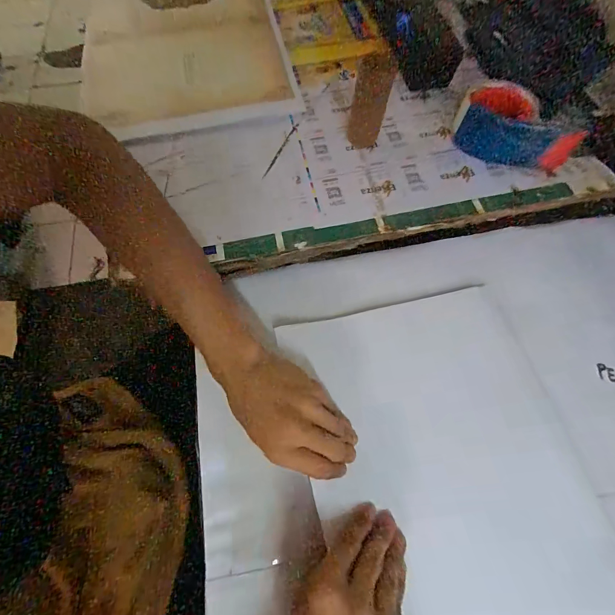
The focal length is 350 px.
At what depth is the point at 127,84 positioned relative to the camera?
59.0 cm

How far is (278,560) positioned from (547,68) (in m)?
0.695

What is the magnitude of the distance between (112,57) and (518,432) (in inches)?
32.10

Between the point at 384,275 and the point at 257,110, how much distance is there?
11.82 inches

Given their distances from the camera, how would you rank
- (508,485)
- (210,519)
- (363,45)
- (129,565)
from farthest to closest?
(363,45) > (129,565) > (508,485) > (210,519)

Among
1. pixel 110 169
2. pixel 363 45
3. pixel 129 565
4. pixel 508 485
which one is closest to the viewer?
pixel 110 169

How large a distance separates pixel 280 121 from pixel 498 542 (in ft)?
1.789

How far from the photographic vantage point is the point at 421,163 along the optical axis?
1.460ft

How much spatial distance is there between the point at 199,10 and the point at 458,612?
34.51 inches

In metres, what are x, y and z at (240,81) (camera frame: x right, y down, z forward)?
(-0.125, -0.418, 0.601)

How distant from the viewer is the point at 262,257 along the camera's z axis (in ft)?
1.298

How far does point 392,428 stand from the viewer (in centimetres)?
42.2

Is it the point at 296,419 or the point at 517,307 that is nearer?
the point at 296,419

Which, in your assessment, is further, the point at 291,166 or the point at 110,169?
the point at 291,166

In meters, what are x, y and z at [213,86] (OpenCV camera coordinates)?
(-0.179, -0.420, 0.614)

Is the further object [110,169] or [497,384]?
[497,384]

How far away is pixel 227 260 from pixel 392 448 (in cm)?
28.6

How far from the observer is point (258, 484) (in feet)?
1.157

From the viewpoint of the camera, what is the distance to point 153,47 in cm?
56.9

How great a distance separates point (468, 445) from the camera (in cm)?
40.5

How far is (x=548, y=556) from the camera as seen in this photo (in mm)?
350

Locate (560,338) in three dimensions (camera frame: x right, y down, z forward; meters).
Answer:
(0.283, 0.033, 0.414)

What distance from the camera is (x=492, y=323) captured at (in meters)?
0.417
